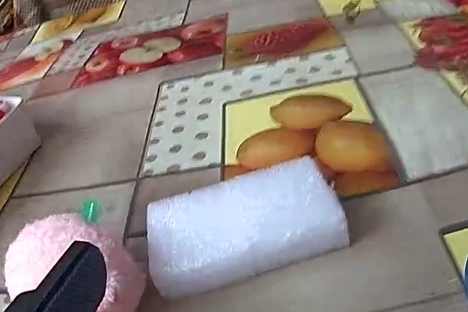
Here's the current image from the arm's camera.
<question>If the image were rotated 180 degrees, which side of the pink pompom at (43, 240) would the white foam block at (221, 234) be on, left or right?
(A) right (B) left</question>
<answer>B</answer>
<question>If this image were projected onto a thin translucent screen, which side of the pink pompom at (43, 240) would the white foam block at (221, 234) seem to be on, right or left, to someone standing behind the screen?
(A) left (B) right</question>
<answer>A</answer>
